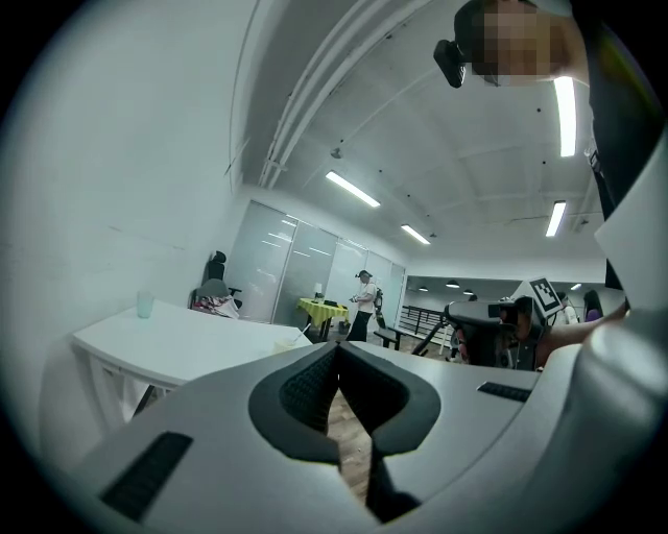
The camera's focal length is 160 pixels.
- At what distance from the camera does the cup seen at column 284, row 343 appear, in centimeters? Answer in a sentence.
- The cup seen at column 284, row 343 sits 50.5 centimeters from the camera.
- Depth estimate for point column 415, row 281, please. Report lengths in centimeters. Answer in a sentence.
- The z-distance from the camera to point column 415, row 281 is 604.0 centimeters.
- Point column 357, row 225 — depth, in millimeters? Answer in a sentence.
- The camera sees point column 357, row 225 at a depth of 4034 millimeters.
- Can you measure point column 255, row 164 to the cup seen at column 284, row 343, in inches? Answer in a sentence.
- The segment joining point column 255, row 164 and the cup seen at column 284, row 343 has a length of 134.7 inches.
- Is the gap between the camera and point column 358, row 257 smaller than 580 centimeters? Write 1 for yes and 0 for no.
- 1
